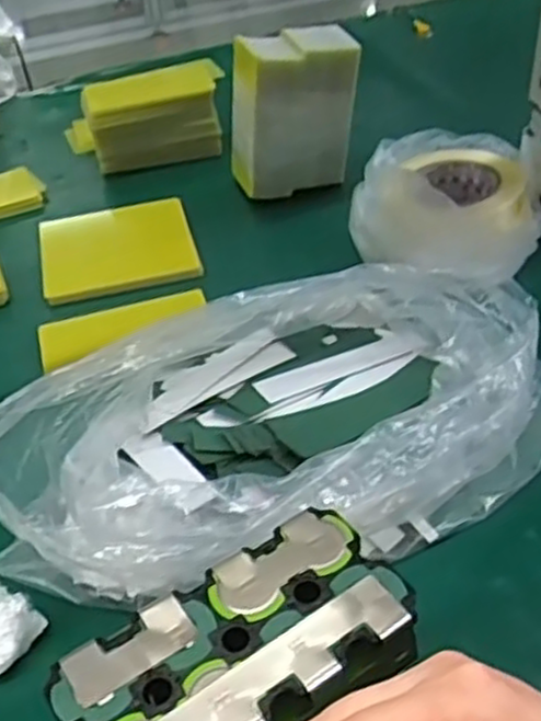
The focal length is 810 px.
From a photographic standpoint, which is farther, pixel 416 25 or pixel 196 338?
pixel 416 25

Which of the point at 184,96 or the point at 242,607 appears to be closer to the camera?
the point at 242,607

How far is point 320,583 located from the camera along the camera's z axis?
1.069 feet

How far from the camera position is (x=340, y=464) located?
44.9cm

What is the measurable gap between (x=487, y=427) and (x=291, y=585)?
22.4cm

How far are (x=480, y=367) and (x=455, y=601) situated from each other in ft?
0.55

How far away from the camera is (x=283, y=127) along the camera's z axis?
780mm

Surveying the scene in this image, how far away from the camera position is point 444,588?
1.578ft

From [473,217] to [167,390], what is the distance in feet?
0.96

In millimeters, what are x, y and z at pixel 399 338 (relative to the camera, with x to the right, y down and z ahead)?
(98, -17, 612)

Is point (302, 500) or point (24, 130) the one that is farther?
point (24, 130)

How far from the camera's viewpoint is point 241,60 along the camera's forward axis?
0.78m

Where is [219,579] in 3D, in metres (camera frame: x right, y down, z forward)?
(-0.021, 0.090, 0.331)

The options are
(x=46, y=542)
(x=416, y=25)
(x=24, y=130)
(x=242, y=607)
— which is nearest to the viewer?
(x=242, y=607)

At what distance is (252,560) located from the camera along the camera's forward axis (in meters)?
0.34

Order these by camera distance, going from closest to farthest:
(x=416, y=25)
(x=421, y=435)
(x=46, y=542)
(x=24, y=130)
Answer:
(x=46, y=542) < (x=421, y=435) < (x=24, y=130) < (x=416, y=25)

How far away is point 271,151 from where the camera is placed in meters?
0.79

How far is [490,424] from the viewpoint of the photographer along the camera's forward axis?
50.4 cm

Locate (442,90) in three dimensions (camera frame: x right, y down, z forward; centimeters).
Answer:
(23.6, -36.9, 111.3)

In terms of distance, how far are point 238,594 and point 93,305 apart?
0.45 meters

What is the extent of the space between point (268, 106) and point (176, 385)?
32.6cm

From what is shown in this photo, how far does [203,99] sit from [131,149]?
9.4 centimetres

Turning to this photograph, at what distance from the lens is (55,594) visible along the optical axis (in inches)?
19.32
